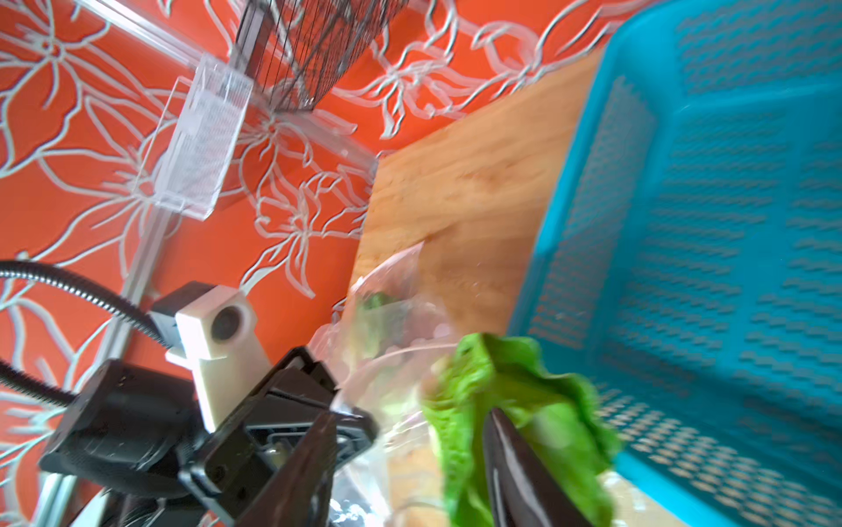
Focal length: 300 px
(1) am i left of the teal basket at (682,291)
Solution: yes
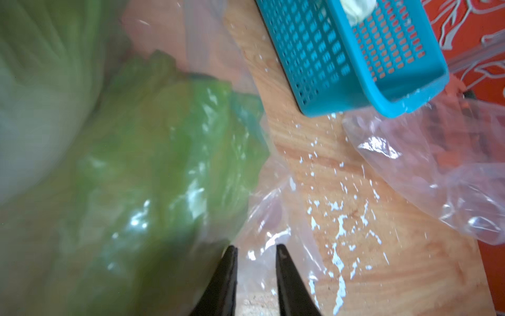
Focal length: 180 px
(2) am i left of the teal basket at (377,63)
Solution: yes
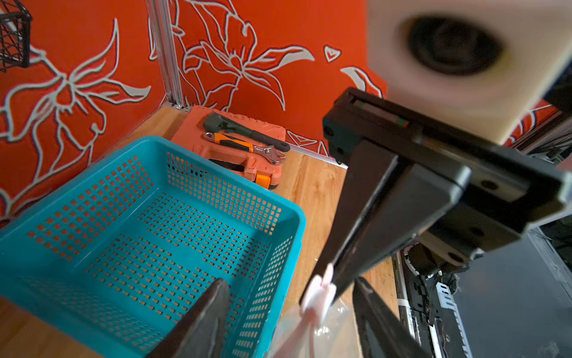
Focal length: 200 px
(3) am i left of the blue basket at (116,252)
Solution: no
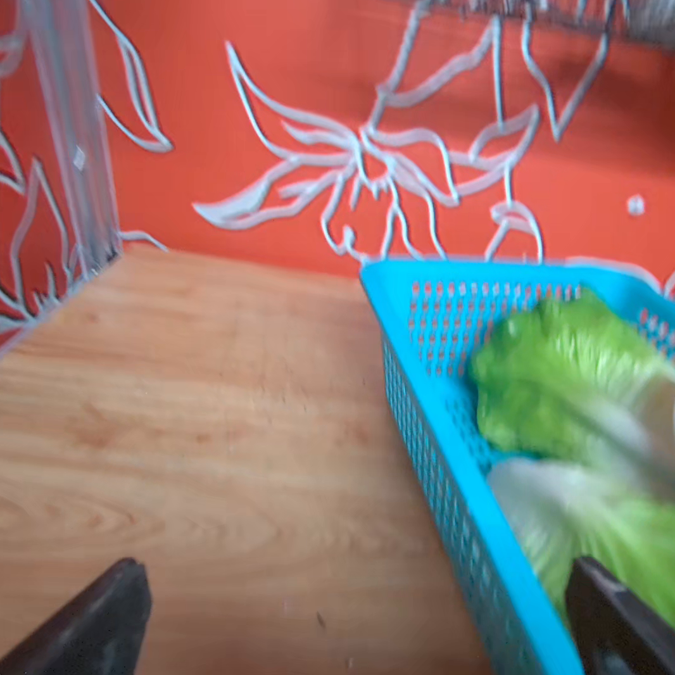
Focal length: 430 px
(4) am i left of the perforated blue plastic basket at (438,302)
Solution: yes
